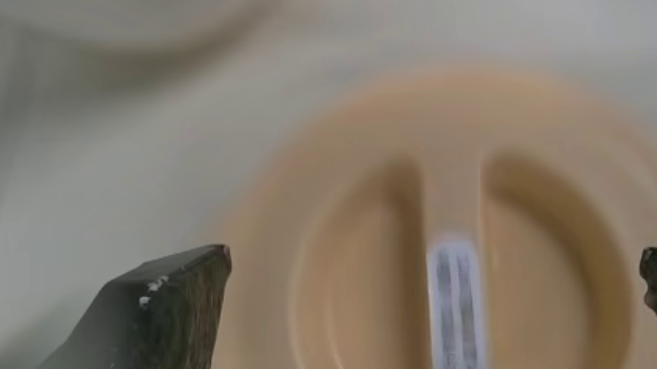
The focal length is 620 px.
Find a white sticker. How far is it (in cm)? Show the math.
Pixel: (459, 333)
Opposite edges: (431, 323), (484, 320)
Apparent size = √((484 - 431)² + (323 - 320)²) = 53 px
True size ≈ 1.2 cm
Distance from the camera = focal length · true size / apparent size = 620 · 1.2 / 53 = 14.0 cm
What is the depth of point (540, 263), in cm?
15.5
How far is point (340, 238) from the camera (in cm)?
16.3
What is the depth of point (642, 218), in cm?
16.0
